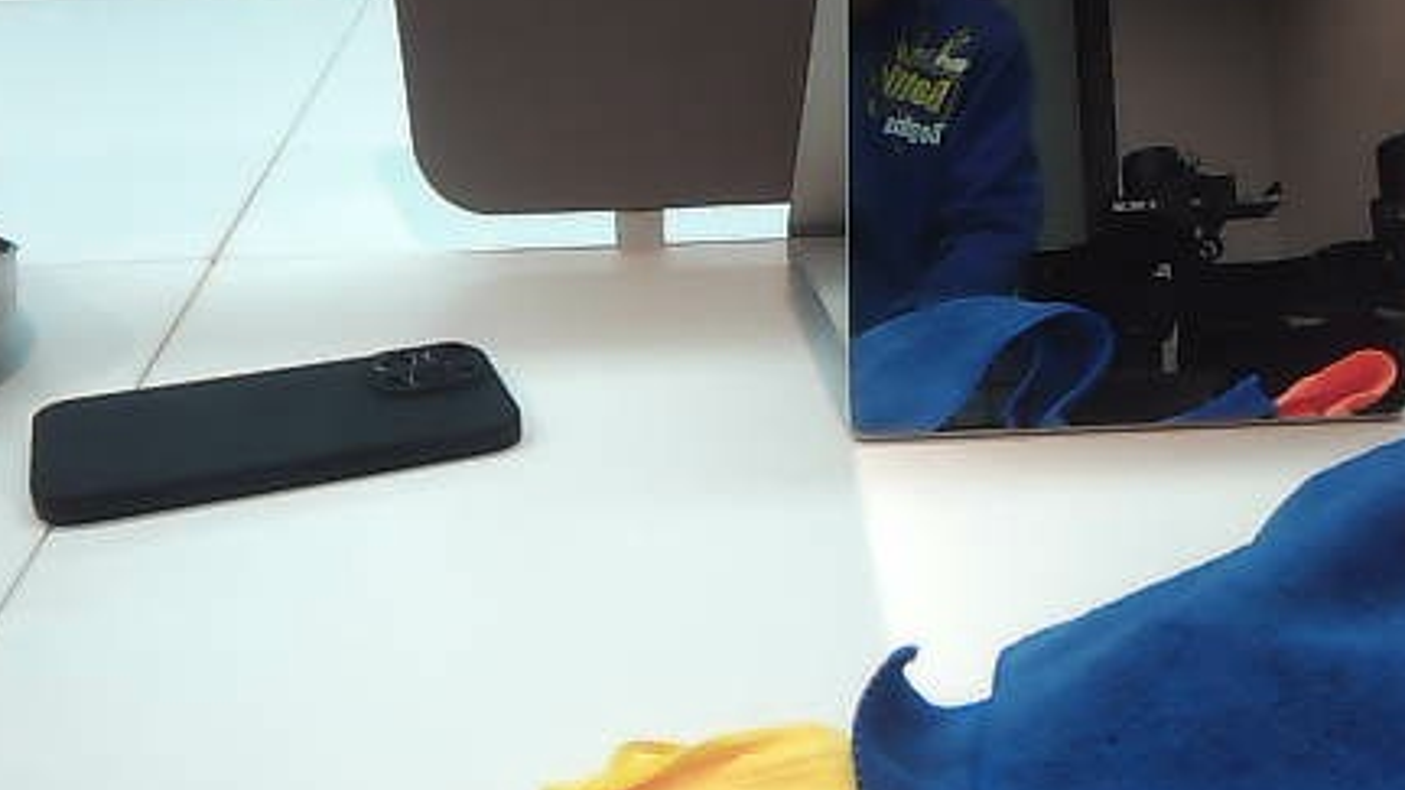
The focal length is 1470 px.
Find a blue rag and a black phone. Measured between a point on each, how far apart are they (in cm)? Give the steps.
Blue rag: pixel (1393, 723), depth ≈ 26.7 cm
Black phone: pixel (157, 447), depth ≈ 50.5 cm
Difference in the image plane ≈ 31.2 cm
Depth difference = 50.5 − 26.7 = 23.8 cm
Distance = √(difference in the image plane² + depth difference²) = √(31.2² + 23.8²) = 39.2 cm
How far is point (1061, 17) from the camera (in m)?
0.495
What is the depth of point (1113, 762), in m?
0.287
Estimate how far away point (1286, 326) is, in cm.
51.8
